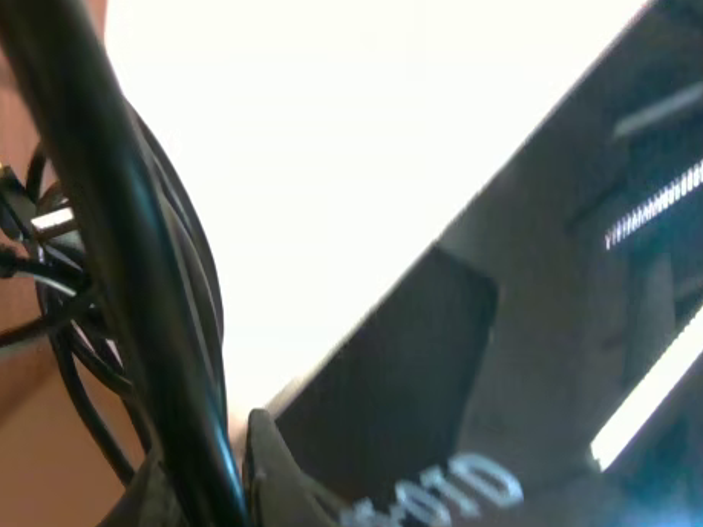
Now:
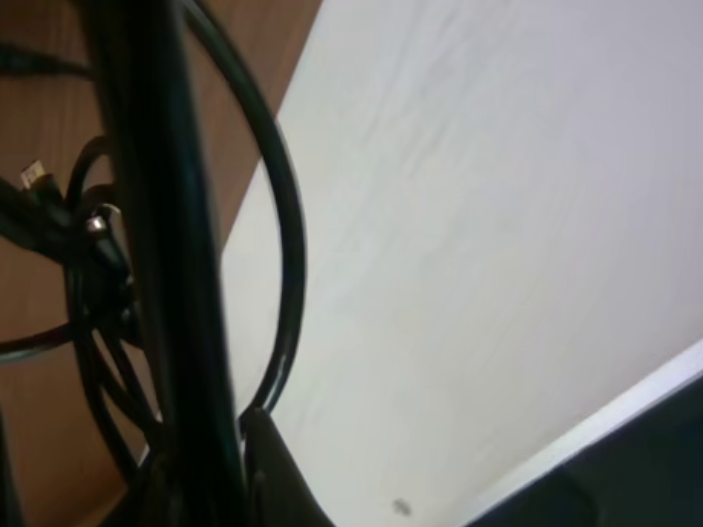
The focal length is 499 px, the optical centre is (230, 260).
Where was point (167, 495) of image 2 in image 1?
on the gripper
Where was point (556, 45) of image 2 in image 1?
out of view
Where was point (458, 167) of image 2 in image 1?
out of view
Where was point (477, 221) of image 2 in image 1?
out of view
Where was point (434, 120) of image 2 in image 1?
out of view
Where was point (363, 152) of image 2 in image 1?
out of view
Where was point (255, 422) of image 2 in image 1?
on the gripper
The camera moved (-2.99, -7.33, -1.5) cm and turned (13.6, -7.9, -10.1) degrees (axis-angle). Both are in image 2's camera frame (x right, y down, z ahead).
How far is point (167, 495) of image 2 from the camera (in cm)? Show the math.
In image 1: it moves with the camera, so can't triangulate
Depth ≈ 6.3 cm
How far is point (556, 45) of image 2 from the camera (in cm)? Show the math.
In image 1: out of view, so can't triangulate
Depth ≈ 32.6 cm
